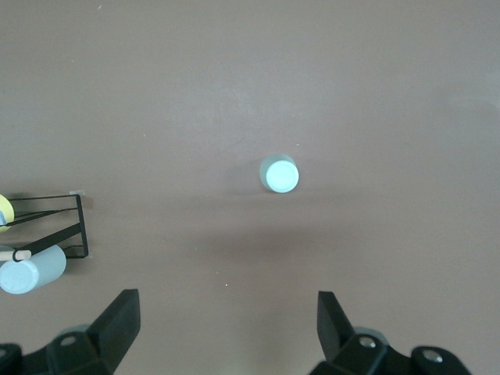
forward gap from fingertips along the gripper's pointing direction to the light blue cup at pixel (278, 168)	36 cm
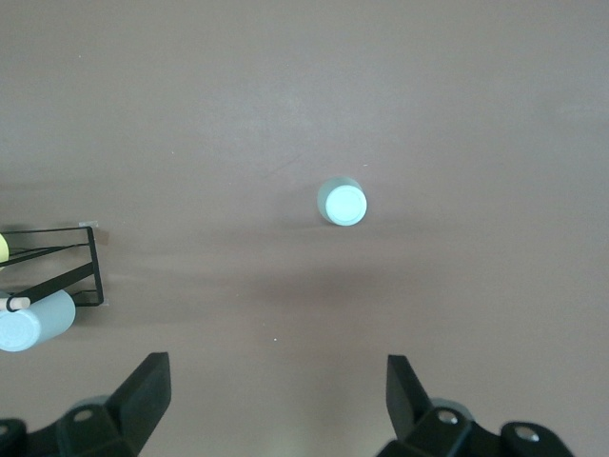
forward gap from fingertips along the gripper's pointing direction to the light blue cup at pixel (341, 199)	34 cm
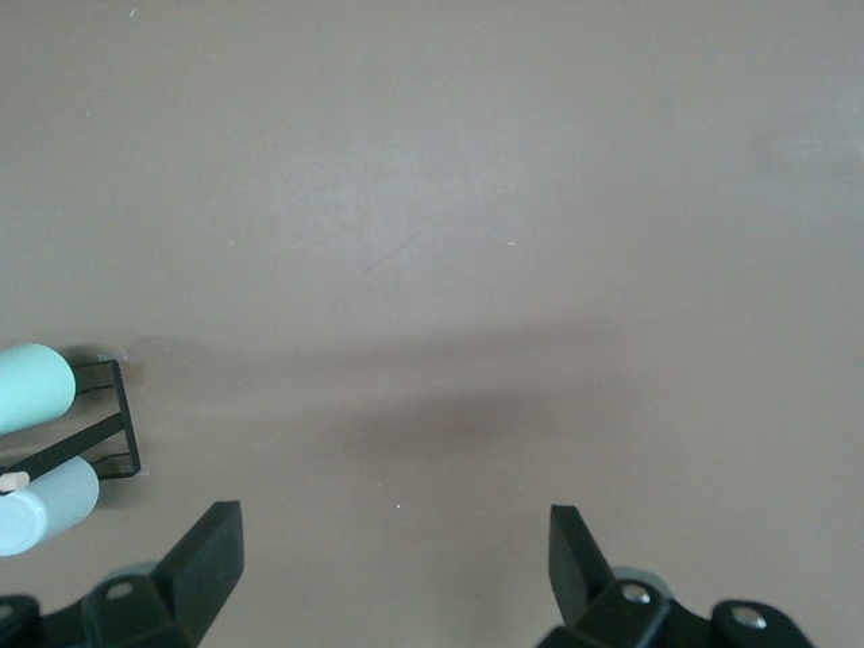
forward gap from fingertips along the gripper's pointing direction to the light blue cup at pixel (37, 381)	29 cm
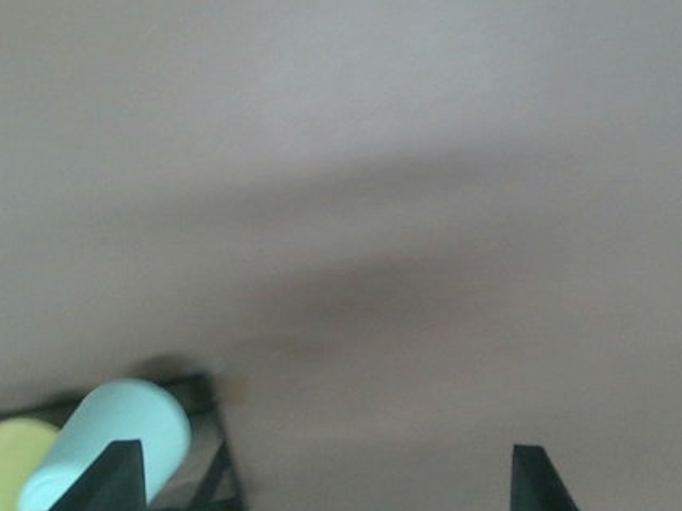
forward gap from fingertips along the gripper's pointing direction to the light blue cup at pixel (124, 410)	20 cm
